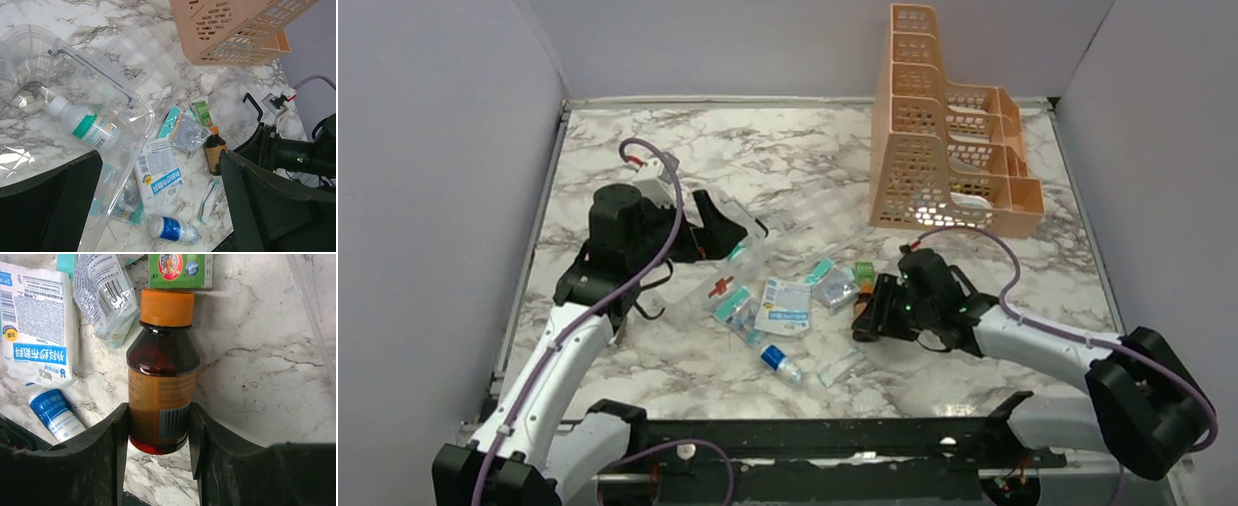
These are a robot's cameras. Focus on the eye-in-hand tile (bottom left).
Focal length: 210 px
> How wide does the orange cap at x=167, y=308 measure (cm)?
~1.7 cm
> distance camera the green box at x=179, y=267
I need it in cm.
~10.5 cm
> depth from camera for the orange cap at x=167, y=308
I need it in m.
~0.101 m
